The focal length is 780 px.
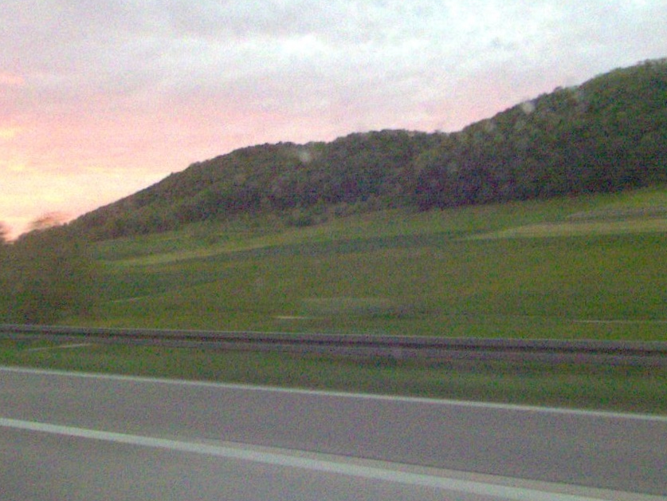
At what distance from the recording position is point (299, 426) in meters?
8.14

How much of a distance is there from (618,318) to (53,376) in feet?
232

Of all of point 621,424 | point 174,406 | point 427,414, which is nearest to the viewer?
point 621,424

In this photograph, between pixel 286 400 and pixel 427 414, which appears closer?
pixel 427 414

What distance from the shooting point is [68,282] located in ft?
211

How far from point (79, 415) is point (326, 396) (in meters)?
3.08

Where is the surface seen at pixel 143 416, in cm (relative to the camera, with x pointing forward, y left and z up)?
(896, 215, -181)

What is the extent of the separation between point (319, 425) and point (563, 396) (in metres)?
3.53

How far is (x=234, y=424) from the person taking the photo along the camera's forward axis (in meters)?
8.40

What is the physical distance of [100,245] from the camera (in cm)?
6942

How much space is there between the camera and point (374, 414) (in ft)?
29.2

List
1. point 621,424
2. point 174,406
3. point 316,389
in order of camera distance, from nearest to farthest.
point 621,424
point 174,406
point 316,389

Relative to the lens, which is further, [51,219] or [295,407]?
[51,219]

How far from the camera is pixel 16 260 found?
63.8 m

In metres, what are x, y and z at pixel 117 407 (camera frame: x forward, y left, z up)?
(9.73, 2.65, -1.86)

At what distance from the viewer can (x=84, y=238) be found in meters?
65.1

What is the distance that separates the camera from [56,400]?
10326mm

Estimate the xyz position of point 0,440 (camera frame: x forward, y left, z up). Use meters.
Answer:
(7.67, 3.21, -1.77)

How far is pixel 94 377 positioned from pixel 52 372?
138 cm

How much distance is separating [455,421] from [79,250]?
199 ft

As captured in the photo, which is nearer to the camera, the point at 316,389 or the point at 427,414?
the point at 427,414

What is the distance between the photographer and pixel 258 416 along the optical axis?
8.86 metres

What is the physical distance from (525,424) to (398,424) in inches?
53.4
